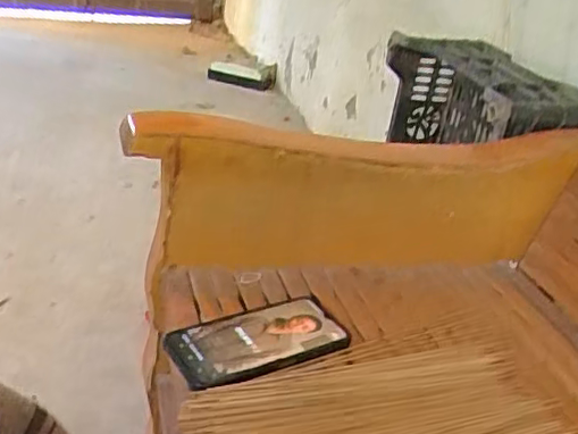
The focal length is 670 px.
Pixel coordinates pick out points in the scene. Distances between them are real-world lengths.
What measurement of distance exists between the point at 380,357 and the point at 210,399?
0.578ft

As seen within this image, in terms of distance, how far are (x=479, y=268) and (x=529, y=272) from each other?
56 mm

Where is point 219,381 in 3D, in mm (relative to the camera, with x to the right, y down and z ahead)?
(-58, 138, 567)

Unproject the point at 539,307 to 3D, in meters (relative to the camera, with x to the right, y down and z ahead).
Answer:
(0.280, 0.101, 0.764)

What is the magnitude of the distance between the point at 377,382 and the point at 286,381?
0.272 ft

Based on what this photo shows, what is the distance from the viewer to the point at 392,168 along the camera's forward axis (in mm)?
749

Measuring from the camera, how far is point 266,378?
579 millimetres

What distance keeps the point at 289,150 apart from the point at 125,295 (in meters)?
0.703

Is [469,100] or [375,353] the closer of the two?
[375,353]

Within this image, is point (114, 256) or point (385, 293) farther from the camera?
point (114, 256)

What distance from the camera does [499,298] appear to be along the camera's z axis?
2.500ft

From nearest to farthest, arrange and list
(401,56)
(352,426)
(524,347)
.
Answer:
(352,426), (524,347), (401,56)

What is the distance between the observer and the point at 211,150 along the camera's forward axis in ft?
2.182

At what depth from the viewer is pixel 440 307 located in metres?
0.744

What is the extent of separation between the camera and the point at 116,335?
1.158m

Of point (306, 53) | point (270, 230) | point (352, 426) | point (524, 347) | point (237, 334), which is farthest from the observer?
point (306, 53)

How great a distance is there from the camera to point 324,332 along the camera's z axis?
2.105ft

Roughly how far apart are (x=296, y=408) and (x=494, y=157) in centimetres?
39.6

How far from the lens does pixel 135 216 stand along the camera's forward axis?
62.58 inches

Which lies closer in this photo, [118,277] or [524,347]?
[524,347]

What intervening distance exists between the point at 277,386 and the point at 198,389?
0.222 feet

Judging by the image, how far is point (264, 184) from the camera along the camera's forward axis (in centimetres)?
70.5

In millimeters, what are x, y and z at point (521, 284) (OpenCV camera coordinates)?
(274, 80, 804)
